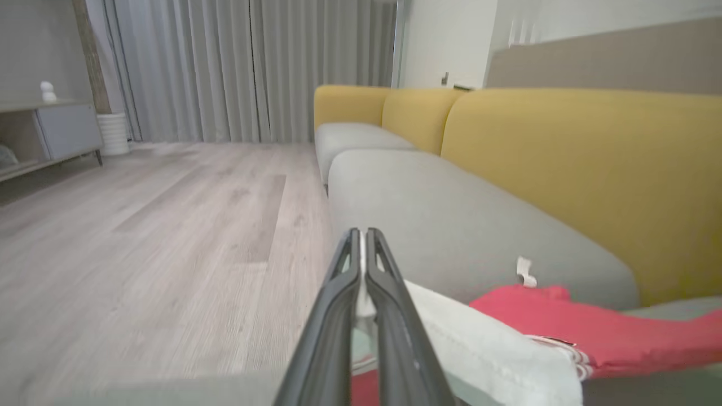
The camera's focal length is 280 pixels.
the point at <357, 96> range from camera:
2.44m
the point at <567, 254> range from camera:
0.53m
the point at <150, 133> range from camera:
2.96m
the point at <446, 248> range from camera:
0.52m
